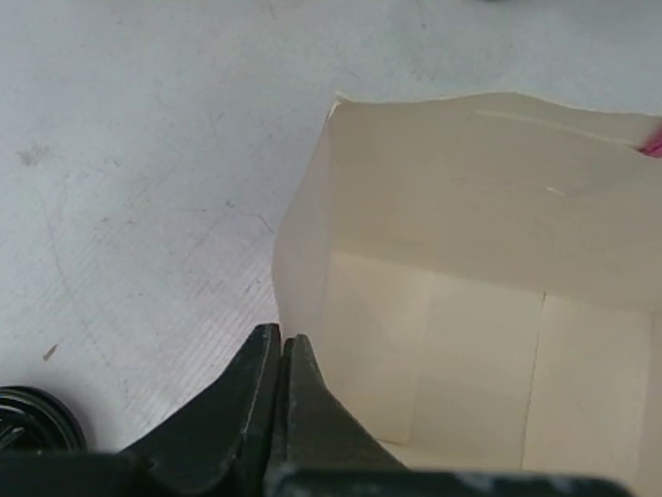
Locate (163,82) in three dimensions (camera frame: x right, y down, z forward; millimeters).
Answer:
(-112, -110, 422)

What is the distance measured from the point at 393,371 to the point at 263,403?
0.999 feet

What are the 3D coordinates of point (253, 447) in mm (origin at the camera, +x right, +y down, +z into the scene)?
(-10, 25, 80)

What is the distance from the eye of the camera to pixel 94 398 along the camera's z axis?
387 millimetres

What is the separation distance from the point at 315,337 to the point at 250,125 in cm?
14.3

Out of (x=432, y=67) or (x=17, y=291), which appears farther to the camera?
(x=432, y=67)

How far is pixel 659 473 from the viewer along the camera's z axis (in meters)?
0.367

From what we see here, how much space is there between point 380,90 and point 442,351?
17.3 cm

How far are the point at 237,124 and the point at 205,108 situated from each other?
24 millimetres

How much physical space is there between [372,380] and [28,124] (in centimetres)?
28.0

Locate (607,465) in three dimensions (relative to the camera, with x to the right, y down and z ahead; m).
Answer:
(0.166, 0.130, 0.384)

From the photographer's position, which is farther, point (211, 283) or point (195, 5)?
point (195, 5)

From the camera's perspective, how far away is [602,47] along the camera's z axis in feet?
1.413

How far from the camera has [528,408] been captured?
390 mm

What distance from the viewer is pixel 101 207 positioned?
1.337 feet

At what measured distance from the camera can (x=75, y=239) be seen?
0.404 m

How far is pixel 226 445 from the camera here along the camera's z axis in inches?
3.16

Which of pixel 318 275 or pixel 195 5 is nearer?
pixel 318 275

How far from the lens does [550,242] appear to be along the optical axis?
13.23 inches

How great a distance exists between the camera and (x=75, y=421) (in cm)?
36.3

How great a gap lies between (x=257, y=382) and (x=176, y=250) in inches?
12.25
